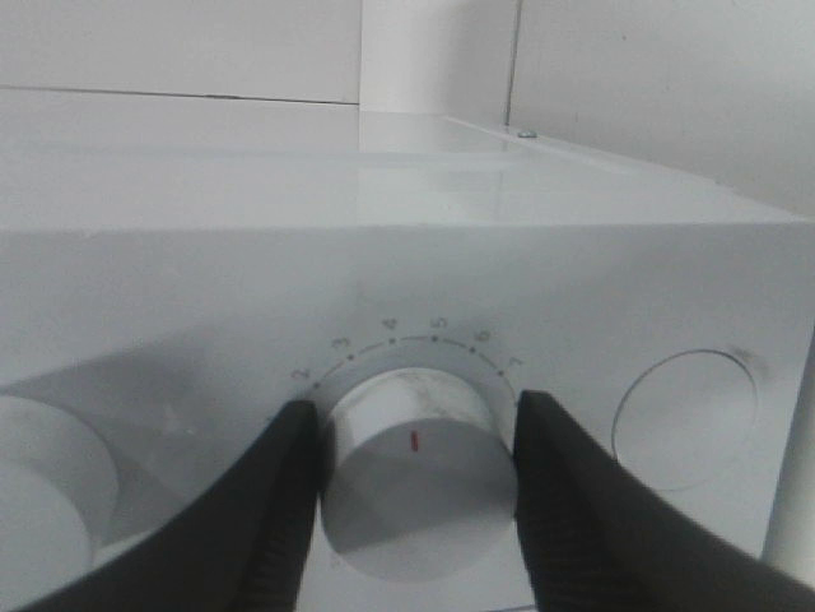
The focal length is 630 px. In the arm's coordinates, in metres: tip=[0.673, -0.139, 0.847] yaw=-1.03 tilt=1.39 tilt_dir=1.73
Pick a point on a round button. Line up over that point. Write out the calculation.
Round button: at (683, 421)
Going straight down, the gripper lands at: (409, 448)
Offset right in the picture: about 0.001 m
Offset up in the picture: about 0.003 m
Picture right, in the arm's axes = (cos(yaw), sin(yaw)) = (cos(-1.03), sin(-1.03)) = (0.515, -0.857)
Picture up, in the arm's axes = (-sin(yaw), cos(yaw)) = (0.857, 0.515)
Move = offset right * picture right + offset up * picture up = 0.001 * (0.515, -0.857) + 0.003 * (0.857, 0.515) = (0.003, 0.001) m
New position = tip + move = (0.673, -0.139) + (0.003, 0.001) = (0.676, -0.138) m
Length of the move = sqrt(0.003^2 + 0.001^2) = 0.003 m
Lined up before moving (within 0.02 m)? 0.003 < 0.02, so yes
